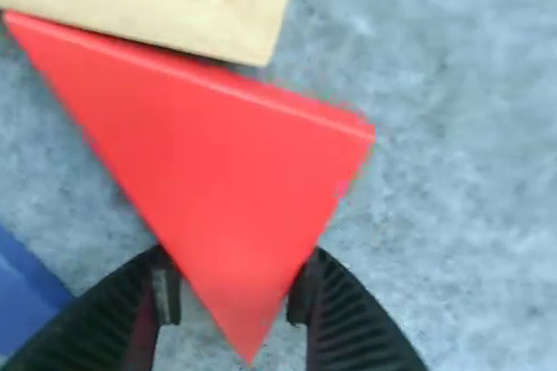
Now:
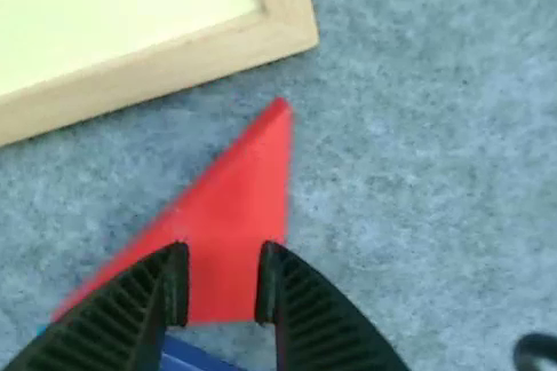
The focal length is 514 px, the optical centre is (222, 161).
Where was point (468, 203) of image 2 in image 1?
[454, 120]
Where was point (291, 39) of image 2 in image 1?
moved
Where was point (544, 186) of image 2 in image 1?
[555, 136]
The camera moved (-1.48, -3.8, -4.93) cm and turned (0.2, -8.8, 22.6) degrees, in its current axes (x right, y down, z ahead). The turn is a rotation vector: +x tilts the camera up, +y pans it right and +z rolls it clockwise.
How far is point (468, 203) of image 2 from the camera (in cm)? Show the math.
In image 1: (454, 120)
Lens distortion: small
Corrected for the turn = (454, 120) rotated by (-0.2, 8.8, -22.6) degrees = (517, 9)
Disparity in y = 9 - 203 = -194 px
Pixels from centre = 9 - 161 = -152 px
Depth = (focal length · move down - pixels from centre · move ahead) / disparity = (514 · (-3.8) - (-152) · (-4.93)) / (-194) = (-1953.2 - 749.36) / (-194) = -2702.56 / (-194) = 13.9 cm
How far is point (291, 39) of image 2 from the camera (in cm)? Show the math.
In image 1: it moved, so can't triangulate
Estimated depth ≈ 11.0 cm
